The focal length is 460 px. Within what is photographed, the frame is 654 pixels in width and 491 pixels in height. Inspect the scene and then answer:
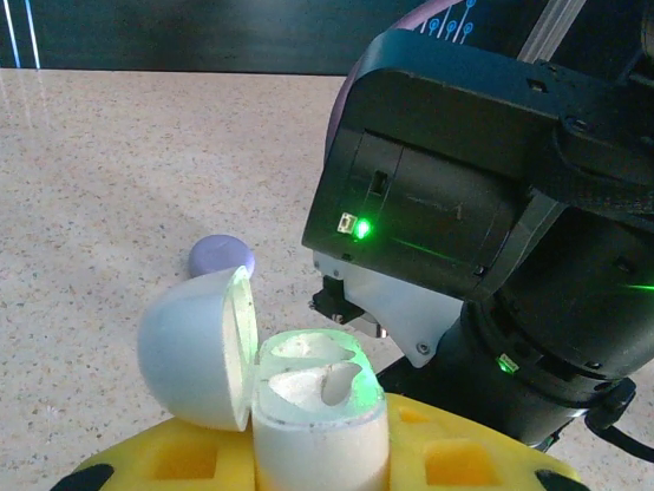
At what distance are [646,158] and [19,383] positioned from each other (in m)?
0.312

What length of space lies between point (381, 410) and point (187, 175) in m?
0.403

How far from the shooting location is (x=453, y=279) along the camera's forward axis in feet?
0.434

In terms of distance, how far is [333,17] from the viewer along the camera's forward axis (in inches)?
24.36

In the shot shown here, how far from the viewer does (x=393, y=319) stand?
0.210m

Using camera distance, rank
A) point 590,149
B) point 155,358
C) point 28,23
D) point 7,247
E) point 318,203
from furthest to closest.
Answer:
point 28,23
point 7,247
point 318,203
point 590,149
point 155,358

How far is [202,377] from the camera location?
2.43 inches

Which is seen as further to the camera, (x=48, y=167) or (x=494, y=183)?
(x=48, y=167)

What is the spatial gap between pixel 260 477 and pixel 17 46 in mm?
570

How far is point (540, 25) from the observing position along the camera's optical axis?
799 mm

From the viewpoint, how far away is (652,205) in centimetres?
10.1

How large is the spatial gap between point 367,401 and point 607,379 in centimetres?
12.4

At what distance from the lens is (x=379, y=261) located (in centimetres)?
13.4

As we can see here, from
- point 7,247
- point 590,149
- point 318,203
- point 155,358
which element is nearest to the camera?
point 155,358

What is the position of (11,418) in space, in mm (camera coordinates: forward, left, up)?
(246, 174, -95)

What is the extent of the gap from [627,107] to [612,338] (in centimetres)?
6.5

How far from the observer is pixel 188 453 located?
69 millimetres

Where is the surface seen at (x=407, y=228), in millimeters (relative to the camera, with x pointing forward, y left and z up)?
(125, -22, 5)

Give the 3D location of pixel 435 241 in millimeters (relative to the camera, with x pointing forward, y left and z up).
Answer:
(126, -29, 1)

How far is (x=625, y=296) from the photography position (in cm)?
12.8

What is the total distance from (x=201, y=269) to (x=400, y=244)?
23.6 cm

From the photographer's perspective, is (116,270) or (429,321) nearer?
(429,321)

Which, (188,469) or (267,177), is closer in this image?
(188,469)
